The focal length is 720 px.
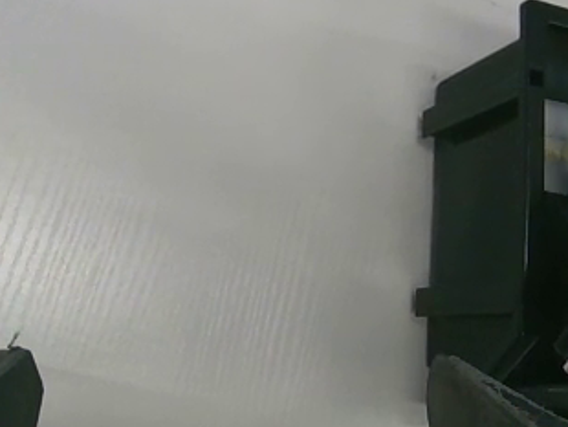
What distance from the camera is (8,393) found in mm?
127

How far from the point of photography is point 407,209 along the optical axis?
0.363 m

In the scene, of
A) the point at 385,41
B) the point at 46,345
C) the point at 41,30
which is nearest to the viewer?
the point at 46,345

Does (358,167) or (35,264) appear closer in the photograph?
(35,264)

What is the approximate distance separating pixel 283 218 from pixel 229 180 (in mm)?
31

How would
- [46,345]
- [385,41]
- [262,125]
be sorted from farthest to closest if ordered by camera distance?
[385,41], [262,125], [46,345]

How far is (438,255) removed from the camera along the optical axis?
1.118ft

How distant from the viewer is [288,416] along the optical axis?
32.1cm

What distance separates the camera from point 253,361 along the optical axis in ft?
1.047

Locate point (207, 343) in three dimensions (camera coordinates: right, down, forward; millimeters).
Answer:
(-34, 58, 312)

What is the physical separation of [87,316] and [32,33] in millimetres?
121

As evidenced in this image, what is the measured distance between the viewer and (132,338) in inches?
11.82

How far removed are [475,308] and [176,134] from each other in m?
0.150

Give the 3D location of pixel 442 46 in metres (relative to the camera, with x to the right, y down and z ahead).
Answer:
(0.082, -0.086, 0.387)

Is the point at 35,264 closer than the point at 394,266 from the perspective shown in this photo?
Yes

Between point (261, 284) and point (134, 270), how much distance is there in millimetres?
58

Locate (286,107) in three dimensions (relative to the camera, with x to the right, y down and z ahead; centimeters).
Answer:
(0.1, -4.9, 34.6)

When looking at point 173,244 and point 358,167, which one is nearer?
point 173,244

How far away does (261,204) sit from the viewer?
33.3 centimetres

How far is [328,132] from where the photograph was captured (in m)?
0.353

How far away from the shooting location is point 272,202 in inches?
13.19

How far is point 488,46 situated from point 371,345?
175mm

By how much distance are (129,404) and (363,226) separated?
13.9 centimetres
